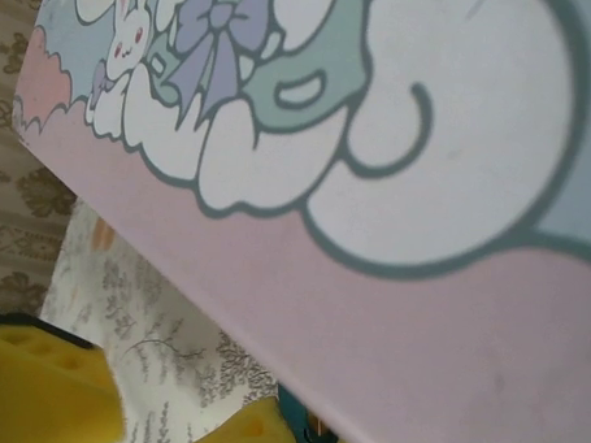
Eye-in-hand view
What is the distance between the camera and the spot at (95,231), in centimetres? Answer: around 45.2 centimetres
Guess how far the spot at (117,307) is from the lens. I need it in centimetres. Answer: around 34.3 centimetres
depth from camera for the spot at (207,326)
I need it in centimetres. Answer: around 22.8 centimetres
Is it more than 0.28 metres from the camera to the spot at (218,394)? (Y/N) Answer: N
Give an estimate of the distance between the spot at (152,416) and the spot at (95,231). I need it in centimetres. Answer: around 24.3 centimetres
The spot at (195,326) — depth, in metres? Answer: around 0.238 metres
